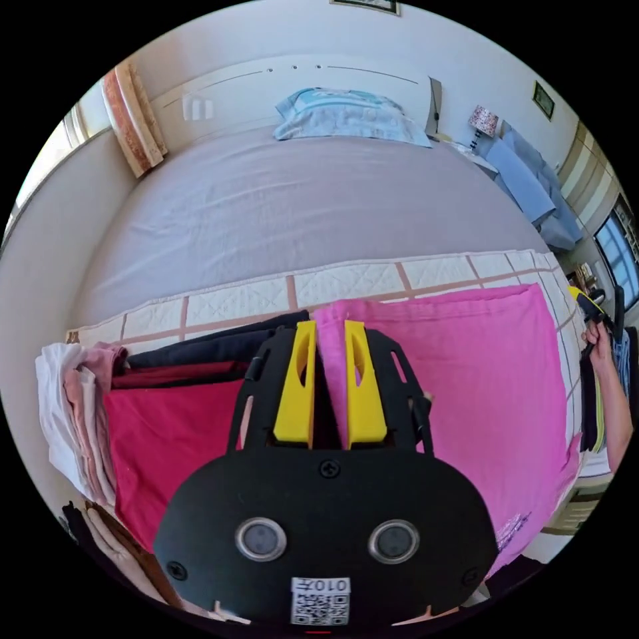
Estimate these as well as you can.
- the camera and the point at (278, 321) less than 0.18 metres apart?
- no
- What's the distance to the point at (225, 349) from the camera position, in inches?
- 9.0 inches
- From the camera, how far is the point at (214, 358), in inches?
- 8.9 inches
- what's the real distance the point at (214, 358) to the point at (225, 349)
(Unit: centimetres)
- 2.0 centimetres
